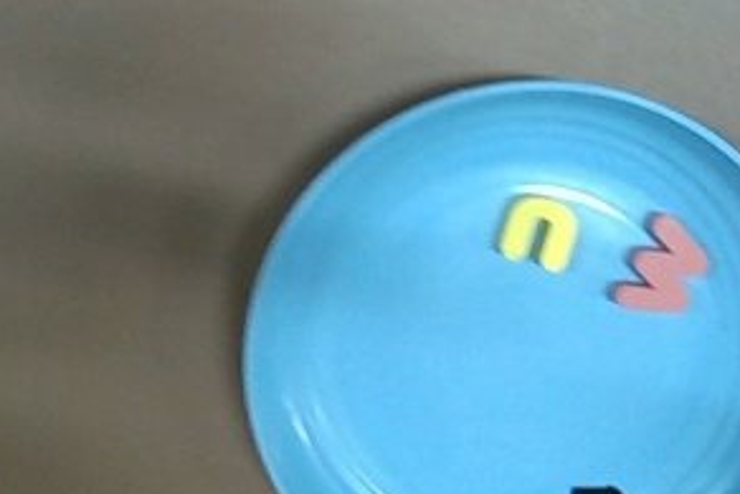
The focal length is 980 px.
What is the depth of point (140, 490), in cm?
36.7
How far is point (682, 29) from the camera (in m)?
0.34
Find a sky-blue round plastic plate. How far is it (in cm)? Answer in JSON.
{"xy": [541, 292], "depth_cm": 34.7}
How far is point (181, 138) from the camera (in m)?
0.35
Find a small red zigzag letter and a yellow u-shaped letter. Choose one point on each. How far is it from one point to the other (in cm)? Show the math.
Small red zigzag letter: at (677, 257), depth ≈ 33.7 cm
Yellow u-shaped letter: at (541, 229), depth ≈ 34.0 cm
Offset across the image ≈ 4.8 cm
Depth offset = 34.0 - 33.7 = 0.3 cm
Total distance = sqrt(offset across the image^2 + depth offset^2) = sqrt(4.8^2 + 0.3^2) = 4.8 cm
